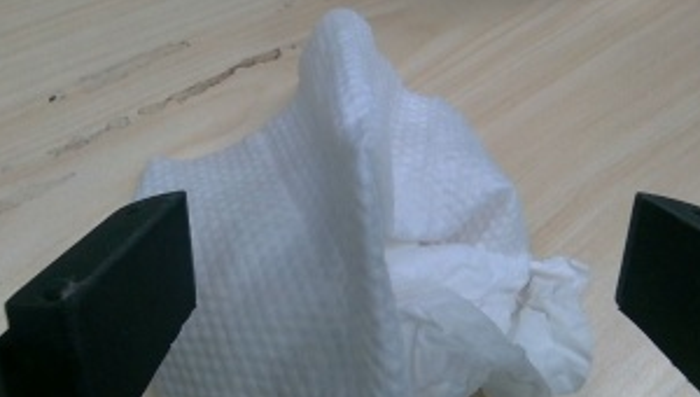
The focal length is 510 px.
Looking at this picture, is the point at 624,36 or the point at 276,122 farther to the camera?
the point at 624,36

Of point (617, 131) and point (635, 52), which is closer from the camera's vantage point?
point (617, 131)

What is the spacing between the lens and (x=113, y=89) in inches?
7.57

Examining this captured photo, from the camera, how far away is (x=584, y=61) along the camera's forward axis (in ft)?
0.728

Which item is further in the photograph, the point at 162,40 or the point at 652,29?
the point at 652,29

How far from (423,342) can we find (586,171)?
0.112 m

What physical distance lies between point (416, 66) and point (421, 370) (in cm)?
13.3

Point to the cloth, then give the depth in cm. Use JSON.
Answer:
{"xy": [334, 288], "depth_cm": 12.5}

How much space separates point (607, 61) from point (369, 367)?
188 millimetres

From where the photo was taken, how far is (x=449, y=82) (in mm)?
208

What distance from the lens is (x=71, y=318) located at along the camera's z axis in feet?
0.206

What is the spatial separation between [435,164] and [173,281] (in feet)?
0.296

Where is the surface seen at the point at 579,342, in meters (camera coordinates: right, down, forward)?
(0.066, 0.041, 0.144)

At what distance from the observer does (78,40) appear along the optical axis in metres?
0.203

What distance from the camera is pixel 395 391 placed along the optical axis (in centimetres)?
10.5

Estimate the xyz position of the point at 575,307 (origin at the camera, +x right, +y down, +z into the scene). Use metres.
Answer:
(0.068, 0.033, 0.153)

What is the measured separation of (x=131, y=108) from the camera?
189 mm

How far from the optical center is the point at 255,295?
13.2 centimetres
